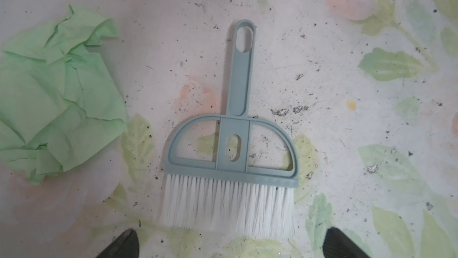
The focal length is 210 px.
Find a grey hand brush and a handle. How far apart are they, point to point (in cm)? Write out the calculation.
Grey hand brush: at (225, 196), depth ≈ 16.8 cm
Handle: at (239, 88), depth ≈ 17.7 cm
Offset across the image ≈ 8.5 cm
Depth offset = 17.7 - 16.8 = 0.9 cm
Straight-line distance = √(offset across the image² + depth offset²) = √(8.5² + 0.9²) = 8.5 cm
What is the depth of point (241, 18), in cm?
18.5
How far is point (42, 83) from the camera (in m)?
0.163
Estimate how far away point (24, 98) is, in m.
0.162
